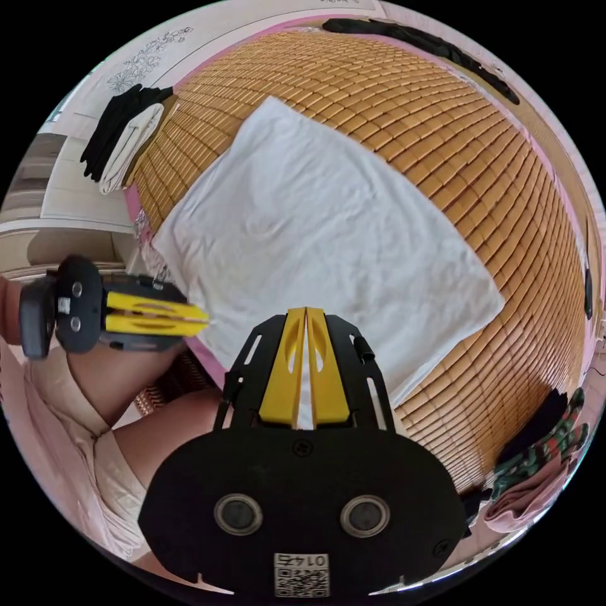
Compared with the point at (x=194, y=287), is the point at (x=412, y=172) farther from the camera?

No

So how far away from us is the point at (x=403, y=399) in this picture, in cm?

16.8 cm

From the camera, how far is the point at (x=449, y=322), in cm?

15.0 cm

Tell me whether the point at (x=317, y=291) is closer to the camera than the point at (x=163, y=223).

Yes

dist the point at (x=403, y=399) to the point at (x=163, y=223), in cm?

43.9 cm

Depth reading at the point at (x=379, y=338), in cm?

17.0 cm

Estimate how far the point at (x=449, y=322) lies from the point at (x=317, y=291) in the physical scene. (Unit: cm)

14.7 cm

